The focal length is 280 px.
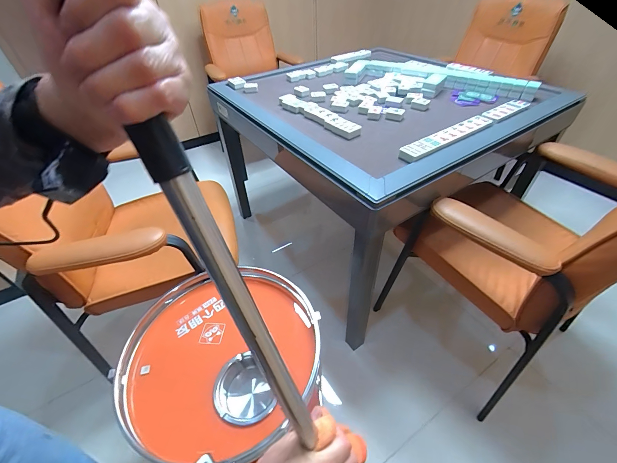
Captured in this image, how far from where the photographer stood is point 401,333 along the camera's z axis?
4.098ft

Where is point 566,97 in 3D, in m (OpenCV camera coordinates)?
(0.896, -0.464, 0.983)

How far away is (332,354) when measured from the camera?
119.8 centimetres

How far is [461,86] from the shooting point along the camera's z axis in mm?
1075

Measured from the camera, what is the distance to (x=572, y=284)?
0.610m

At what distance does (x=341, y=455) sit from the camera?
350 millimetres

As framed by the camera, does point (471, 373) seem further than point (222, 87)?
No

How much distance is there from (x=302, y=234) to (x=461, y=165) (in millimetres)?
2051

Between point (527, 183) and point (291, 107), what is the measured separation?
4.047 ft

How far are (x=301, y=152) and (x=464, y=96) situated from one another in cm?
71.4

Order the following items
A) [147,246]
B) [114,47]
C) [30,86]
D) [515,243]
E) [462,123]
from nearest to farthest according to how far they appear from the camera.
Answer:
[114,47], [30,86], [515,243], [147,246], [462,123]

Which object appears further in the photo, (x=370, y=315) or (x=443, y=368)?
(x=370, y=315)

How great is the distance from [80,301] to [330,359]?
905 mm

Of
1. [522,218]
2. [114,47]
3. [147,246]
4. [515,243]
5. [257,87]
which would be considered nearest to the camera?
[114,47]

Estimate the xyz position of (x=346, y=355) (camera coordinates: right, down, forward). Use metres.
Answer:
(0.159, 0.518, 1.186)

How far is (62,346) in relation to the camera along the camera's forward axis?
1387mm

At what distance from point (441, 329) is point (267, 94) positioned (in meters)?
1.370

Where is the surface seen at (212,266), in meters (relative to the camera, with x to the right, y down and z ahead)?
(-0.082, 0.030, 0.244)

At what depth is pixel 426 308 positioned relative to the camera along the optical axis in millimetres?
1463

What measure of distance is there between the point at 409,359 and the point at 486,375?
30.2cm

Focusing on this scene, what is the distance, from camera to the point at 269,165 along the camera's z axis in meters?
2.192

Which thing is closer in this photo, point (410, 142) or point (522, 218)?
point (410, 142)

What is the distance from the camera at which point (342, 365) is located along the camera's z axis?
1166 mm
